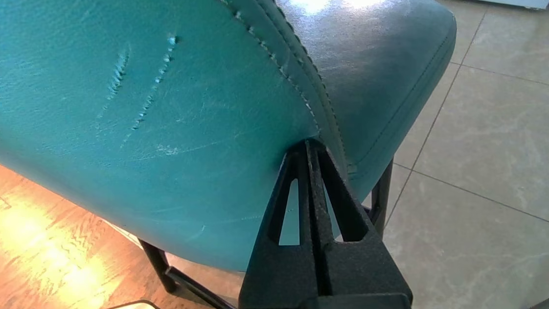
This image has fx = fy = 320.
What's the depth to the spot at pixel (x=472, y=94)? 45.0 in
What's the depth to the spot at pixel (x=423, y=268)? 29.8 in
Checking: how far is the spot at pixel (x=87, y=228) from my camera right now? 36.0 in
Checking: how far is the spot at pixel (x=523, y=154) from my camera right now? 37.4 in
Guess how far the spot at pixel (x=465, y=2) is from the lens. 62.0 in
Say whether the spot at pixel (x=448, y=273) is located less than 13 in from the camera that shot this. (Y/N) N
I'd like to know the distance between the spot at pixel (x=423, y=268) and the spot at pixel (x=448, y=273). 2.3 in
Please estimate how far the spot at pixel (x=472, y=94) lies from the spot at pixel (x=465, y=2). 29.0 in
